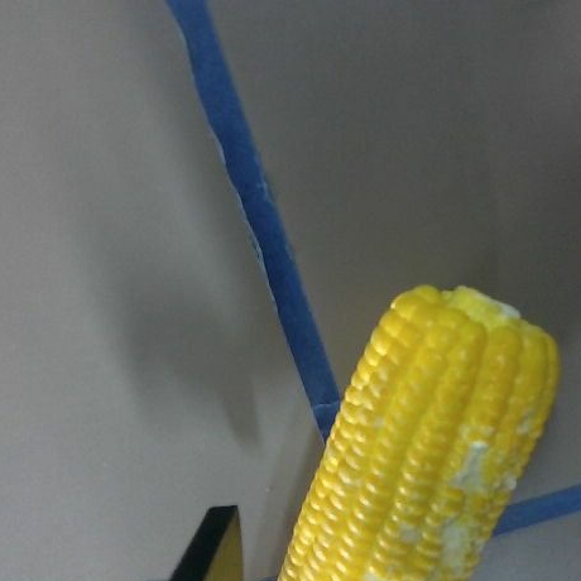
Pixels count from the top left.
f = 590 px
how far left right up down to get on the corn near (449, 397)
Right 0.006 m, up 0.038 m
